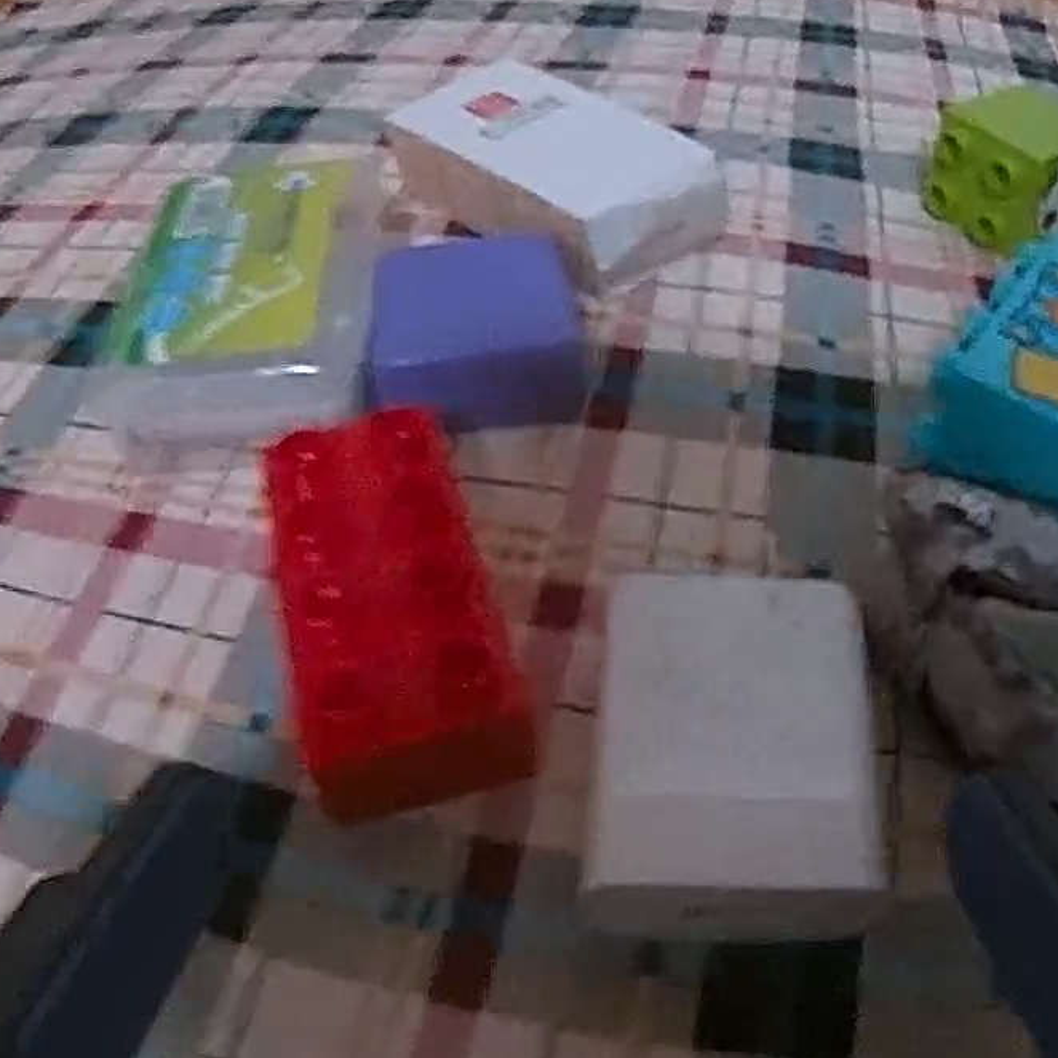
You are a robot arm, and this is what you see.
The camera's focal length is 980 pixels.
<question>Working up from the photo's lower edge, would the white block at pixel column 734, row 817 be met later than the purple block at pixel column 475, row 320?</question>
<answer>no</answer>
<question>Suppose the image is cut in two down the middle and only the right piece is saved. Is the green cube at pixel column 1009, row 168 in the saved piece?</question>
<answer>yes</answer>
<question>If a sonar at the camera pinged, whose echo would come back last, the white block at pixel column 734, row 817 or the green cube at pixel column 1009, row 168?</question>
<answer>the green cube</answer>
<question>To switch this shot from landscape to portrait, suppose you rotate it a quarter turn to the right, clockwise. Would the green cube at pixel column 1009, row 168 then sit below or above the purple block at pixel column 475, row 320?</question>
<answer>below</answer>
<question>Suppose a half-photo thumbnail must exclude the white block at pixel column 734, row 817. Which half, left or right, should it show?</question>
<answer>left</answer>
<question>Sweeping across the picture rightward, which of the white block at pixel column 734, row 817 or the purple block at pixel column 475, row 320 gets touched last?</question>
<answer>the white block</answer>
